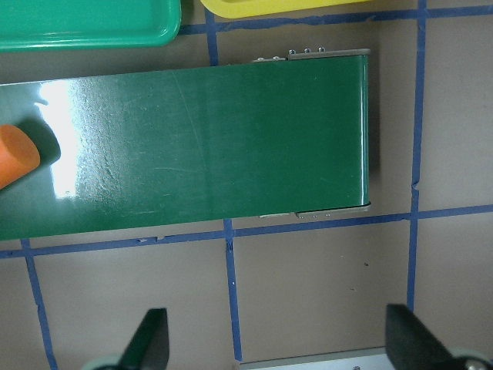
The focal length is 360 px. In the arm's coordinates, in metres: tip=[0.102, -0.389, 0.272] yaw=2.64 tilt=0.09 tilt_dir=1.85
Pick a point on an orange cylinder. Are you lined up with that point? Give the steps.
Orange cylinder: pixel (19, 154)
Going straight down, the gripper lands at: (247, 206)
Error right in the picture ≈ -0.205 m
Error up in the picture ≈ 0.062 m
Picture right, in the arm's axes = (cos(yaw), sin(yaw)) = (cos(2.64), sin(2.64)) = (-0.877, 0.481)
Picture up, in the arm's axes = (-sin(yaw), cos(yaw)) = (-0.481, -0.877)
Move = error right × picture right + error up × picture up = -0.205 × (-0.877, 0.481) + 0.062 × (-0.481, -0.877) = (0.150, -0.153) m
Target = tip + move = (0.102, -0.389) + (0.150, -0.153) = (0.252, -0.542) m
Length of the move = √(0.150² + (-0.153)²) = 0.214 m
Lined up (within 0.02 m)? 0.214 ≥ 0.02, so no
